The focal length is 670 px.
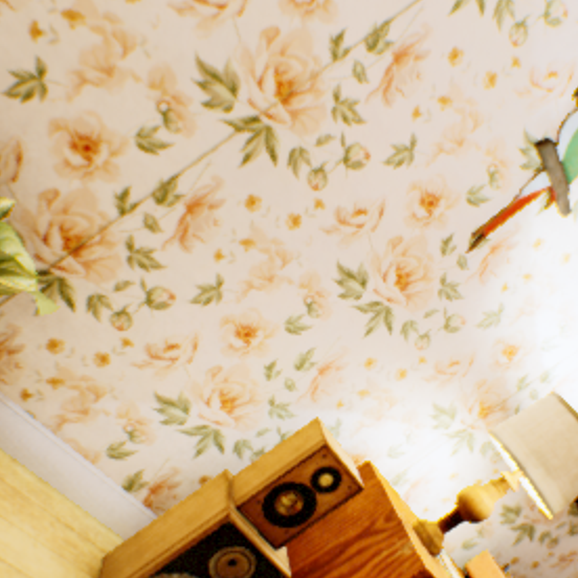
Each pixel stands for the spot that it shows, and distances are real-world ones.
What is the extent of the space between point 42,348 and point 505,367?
5.99ft

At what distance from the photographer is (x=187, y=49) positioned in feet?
6.88

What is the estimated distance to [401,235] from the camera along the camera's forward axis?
2.47m

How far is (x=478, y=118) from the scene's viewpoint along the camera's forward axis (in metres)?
2.36

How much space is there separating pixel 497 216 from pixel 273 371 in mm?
1033

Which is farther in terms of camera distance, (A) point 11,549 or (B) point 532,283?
(B) point 532,283

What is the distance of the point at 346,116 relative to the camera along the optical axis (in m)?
2.26

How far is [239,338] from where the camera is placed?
8.16 feet

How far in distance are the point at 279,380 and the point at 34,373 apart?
2.80ft

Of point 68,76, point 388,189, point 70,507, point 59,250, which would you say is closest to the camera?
point 68,76

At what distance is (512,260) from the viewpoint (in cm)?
261

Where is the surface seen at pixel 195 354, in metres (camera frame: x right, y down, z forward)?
(-0.32, 0.26, 2.48)

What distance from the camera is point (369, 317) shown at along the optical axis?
2569 mm

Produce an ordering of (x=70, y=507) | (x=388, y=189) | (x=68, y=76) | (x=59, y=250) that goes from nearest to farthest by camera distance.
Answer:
(x=68, y=76)
(x=59, y=250)
(x=388, y=189)
(x=70, y=507)

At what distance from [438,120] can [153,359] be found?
1296 mm

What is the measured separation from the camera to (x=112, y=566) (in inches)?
94.3

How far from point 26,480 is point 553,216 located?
2194 mm

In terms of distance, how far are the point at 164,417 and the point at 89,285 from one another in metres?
0.58

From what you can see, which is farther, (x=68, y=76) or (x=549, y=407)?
(x=549, y=407)

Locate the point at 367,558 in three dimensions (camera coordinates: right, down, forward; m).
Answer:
(0.30, 1.01, 2.39)

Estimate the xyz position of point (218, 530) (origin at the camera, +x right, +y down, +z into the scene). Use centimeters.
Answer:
(-23, 82, 221)

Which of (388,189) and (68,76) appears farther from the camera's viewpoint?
(388,189)

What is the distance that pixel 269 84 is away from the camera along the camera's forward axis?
2.18 meters
